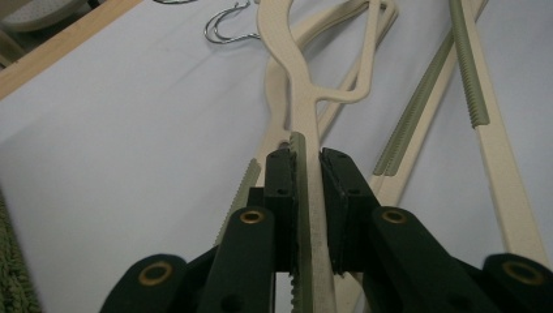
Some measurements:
Q1. closest to cam between the surface at 128,123 and the surface at 401,206?
A1. Between the surface at 401,206 and the surface at 128,123, the nearer to the camera turns out to be the surface at 401,206.

Q2. closest to cam between the surface at 61,162 and the surface at 25,35?
A2. Between the surface at 25,35 and the surface at 61,162, the nearer to the camera turns out to be the surface at 61,162.

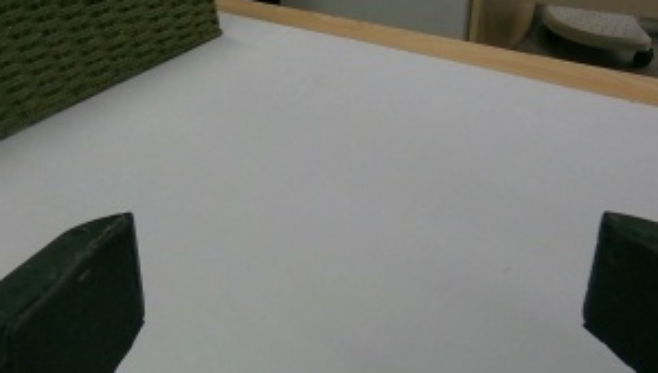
Q3. closest to cam between the surface at 398,187 and the surface at 501,117?
A3. Between the surface at 501,117 and the surface at 398,187, the nearer to the camera turns out to be the surface at 398,187.

Q4. closest to cam between the surface at 461,152 and the surface at 624,343?
A4. Between the surface at 624,343 and the surface at 461,152, the nearer to the camera turns out to be the surface at 624,343.

